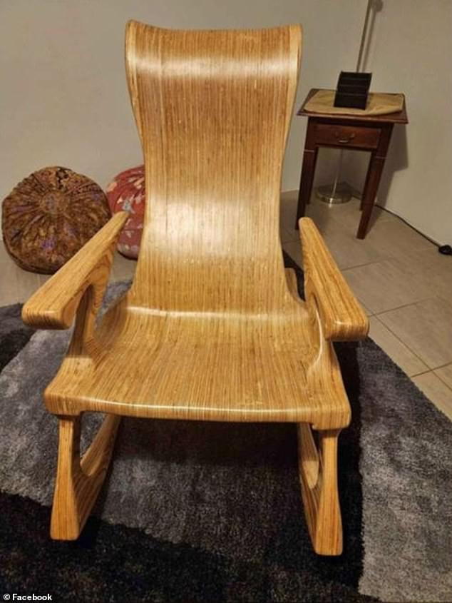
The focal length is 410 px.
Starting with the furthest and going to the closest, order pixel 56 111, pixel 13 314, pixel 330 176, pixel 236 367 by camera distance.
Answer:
pixel 330 176 → pixel 56 111 → pixel 13 314 → pixel 236 367

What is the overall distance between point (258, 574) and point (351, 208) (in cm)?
178

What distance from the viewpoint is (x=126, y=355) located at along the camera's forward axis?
82 cm

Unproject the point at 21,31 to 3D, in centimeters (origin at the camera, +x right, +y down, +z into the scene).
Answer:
(-75, -99, 148)

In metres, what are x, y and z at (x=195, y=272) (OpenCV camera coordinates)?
(-0.07, -0.07, 0.98)

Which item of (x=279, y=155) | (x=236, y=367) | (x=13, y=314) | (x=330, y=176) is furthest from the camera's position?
(x=330, y=176)

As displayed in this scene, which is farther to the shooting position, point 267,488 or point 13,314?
point 13,314

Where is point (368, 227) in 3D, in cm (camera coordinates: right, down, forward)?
(69, -36, 196)

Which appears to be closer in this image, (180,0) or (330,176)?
(180,0)

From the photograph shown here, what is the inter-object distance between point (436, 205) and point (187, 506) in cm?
163

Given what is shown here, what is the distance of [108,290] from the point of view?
1527 millimetres

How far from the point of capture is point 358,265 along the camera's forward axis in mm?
1714

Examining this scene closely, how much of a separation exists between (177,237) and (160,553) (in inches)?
26.7

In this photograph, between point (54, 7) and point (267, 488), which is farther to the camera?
point (54, 7)

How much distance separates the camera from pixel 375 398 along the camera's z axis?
113 centimetres

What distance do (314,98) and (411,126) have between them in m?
0.47

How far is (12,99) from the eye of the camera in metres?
1.59

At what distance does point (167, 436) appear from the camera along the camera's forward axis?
104cm

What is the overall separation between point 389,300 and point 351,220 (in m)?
0.64

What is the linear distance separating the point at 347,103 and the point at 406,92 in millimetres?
432

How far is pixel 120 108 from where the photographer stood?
1747 mm

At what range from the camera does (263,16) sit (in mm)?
1742

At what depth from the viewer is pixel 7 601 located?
0.74m
